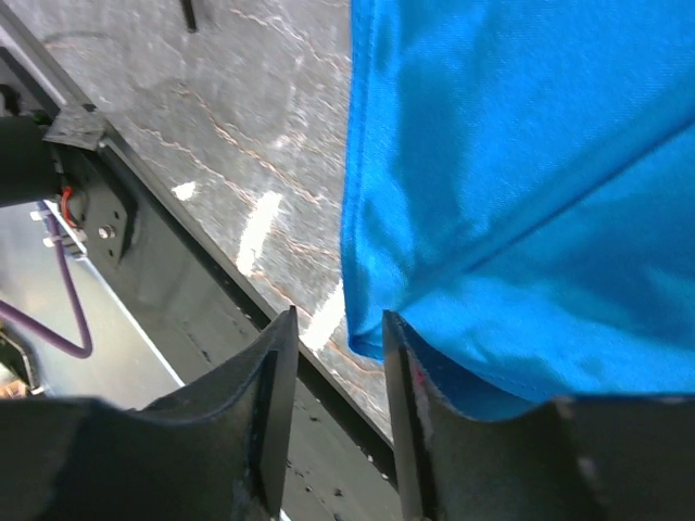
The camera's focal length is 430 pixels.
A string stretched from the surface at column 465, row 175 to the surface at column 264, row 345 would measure 9.0 cm.
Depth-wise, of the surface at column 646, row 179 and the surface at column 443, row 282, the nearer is the surface at column 646, row 179.
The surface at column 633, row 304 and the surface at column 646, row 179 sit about 3.9 cm from each other.
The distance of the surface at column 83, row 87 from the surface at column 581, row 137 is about 31.3 cm.
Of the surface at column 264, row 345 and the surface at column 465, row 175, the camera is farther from the surface at column 465, row 175.
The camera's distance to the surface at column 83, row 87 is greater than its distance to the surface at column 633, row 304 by 16.1 cm.
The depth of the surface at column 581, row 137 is 12.3 cm.
